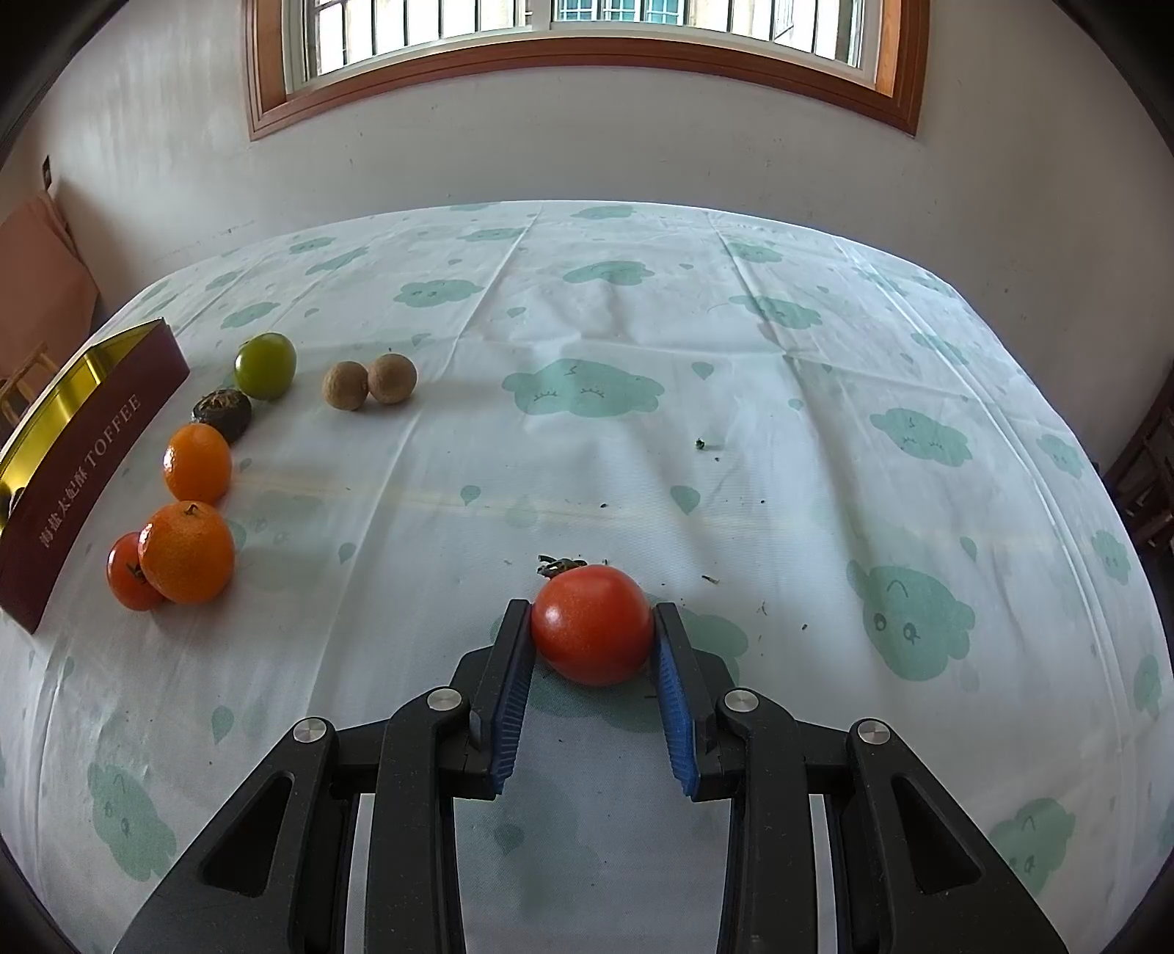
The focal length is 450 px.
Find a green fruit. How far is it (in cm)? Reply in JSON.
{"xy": [266, 359], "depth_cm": 17.8}
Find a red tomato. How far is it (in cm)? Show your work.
Location: (593, 617)
Edges: (533, 636), (652, 616)
Span in pixels = √((652 - 533)² + (636 - 616)²) = 121 px
True span ≈ 2.9 cm
Distance from the camera = focal length × true span / span in pixels = 450 × 2.9 / 121 = 10.8 cm
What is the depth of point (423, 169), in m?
0.722
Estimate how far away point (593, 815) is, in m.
0.091
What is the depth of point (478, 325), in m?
0.233
